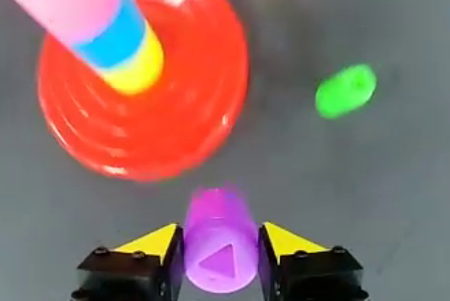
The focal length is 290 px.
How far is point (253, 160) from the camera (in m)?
0.223
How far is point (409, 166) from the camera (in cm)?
23.0
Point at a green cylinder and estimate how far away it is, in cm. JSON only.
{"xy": [346, 92], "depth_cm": 18.4}
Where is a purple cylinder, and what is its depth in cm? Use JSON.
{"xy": [221, 259], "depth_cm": 9.0}
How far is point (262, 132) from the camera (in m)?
0.225
